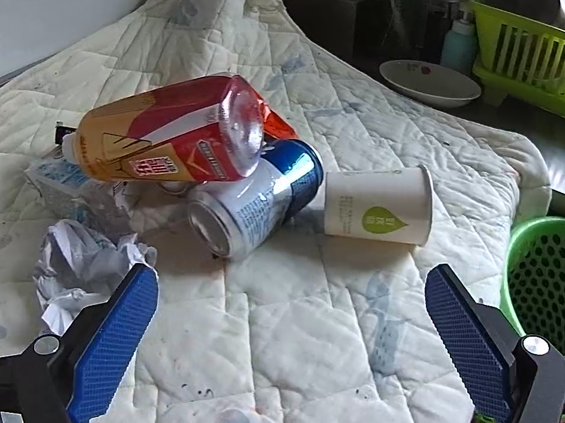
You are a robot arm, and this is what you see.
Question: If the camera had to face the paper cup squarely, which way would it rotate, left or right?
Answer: right

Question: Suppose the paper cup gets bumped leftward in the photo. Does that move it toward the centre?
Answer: yes

